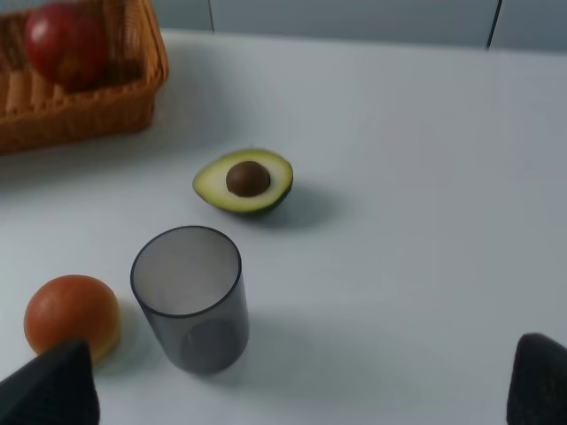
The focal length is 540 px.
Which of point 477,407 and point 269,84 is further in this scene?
point 269,84

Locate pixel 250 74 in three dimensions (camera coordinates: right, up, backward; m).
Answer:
(-0.041, 0.160, -0.625)

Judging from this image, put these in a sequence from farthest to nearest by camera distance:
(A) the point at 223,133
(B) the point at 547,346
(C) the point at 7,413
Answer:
(A) the point at 223,133, (B) the point at 547,346, (C) the point at 7,413

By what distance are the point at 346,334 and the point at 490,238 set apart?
0.531ft

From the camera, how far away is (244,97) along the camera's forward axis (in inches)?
23.57

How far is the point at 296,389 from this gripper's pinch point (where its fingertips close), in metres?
0.279

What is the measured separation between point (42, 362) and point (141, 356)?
31.5cm

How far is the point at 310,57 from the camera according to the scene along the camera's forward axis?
643mm

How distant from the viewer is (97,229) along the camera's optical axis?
0.486 metres

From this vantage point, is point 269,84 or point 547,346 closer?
point 547,346

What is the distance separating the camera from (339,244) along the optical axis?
469mm

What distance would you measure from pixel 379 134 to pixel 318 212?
0.405ft

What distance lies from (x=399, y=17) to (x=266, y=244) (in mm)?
440

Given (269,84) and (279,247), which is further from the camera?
(269,84)

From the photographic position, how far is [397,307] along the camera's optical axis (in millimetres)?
427

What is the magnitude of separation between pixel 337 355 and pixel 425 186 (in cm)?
19.7

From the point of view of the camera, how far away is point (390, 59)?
2.087 ft

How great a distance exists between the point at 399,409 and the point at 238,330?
4.82 inches

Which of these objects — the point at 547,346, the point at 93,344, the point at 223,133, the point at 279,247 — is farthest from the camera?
the point at 223,133

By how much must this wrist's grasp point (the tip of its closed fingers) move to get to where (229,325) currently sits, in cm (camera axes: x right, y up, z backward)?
(-3.8, -4.2, -22.5)

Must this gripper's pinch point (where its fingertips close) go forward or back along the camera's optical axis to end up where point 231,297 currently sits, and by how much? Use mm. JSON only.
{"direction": "forward", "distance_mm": 203}

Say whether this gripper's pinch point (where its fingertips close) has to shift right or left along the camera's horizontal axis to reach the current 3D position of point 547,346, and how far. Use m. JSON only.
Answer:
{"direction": "right", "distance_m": 0.052}

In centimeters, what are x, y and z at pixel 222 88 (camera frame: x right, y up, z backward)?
(-7.1, 14.2, -61.1)

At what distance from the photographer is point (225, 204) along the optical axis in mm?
464

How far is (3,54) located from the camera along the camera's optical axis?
62.2 cm

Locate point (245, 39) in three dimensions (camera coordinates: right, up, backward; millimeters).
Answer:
(-48, 210, -654)

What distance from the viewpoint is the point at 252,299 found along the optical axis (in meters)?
0.433
